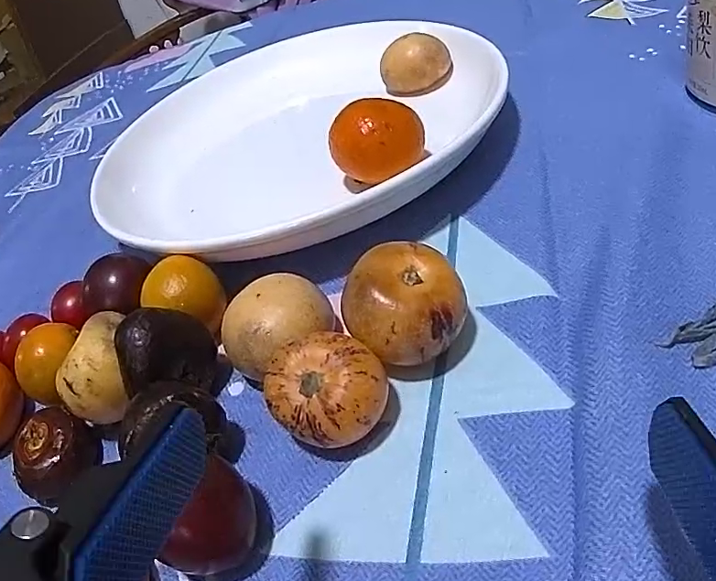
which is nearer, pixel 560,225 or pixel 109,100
pixel 560,225
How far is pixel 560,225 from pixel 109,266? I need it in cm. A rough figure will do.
21 centimetres
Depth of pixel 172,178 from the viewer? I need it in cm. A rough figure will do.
35 centimetres
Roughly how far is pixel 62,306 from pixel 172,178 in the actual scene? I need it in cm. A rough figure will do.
13 centimetres
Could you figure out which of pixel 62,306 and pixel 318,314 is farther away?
pixel 62,306
